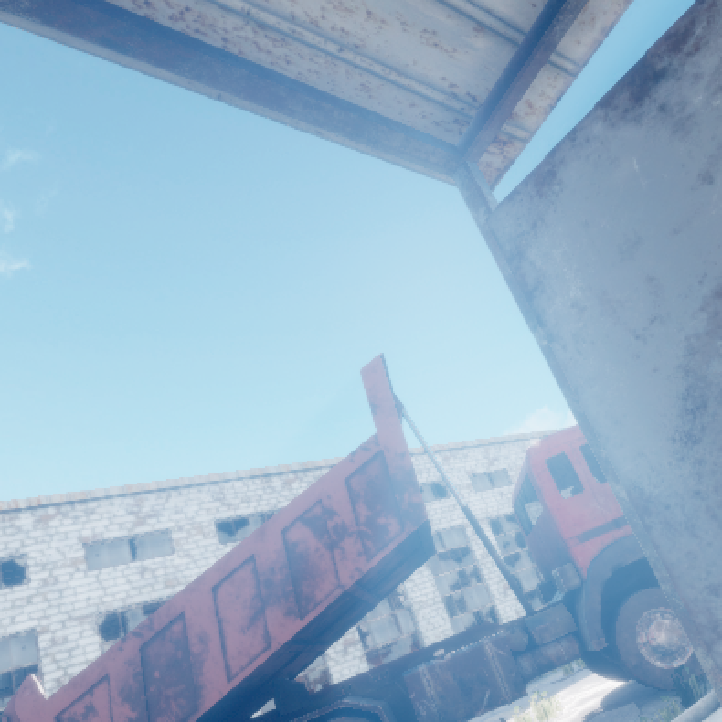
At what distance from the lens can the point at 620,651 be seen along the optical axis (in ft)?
22.1

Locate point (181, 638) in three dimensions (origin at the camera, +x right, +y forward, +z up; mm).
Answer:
(-2308, 7634, -3667)

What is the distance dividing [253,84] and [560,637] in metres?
7.72

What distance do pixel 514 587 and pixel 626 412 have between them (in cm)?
853

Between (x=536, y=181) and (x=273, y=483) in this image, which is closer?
(x=536, y=181)

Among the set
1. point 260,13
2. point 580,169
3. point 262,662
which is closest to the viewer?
point 580,169

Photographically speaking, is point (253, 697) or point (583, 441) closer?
point (583, 441)

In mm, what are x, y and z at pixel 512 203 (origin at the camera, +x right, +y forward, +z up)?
(308, 1180, 306)

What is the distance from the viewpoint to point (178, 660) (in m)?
7.51

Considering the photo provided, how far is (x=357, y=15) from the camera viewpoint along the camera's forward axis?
174 cm

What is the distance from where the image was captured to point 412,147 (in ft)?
6.50

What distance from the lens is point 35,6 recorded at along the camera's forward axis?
5.18ft

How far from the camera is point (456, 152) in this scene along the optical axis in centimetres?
205

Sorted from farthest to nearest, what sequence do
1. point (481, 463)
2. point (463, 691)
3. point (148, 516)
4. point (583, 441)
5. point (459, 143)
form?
point (481, 463), point (148, 516), point (583, 441), point (463, 691), point (459, 143)

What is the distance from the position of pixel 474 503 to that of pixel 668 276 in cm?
3018

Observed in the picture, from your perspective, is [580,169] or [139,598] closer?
[580,169]

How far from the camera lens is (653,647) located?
6.66 meters

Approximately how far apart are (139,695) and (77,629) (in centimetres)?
1467

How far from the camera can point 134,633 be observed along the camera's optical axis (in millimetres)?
7737

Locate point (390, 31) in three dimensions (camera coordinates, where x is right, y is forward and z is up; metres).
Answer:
(0.10, 1.78, 0.91)

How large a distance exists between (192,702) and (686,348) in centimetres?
814

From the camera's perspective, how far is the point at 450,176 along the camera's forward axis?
2.09 metres

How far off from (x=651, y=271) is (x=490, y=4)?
117 centimetres
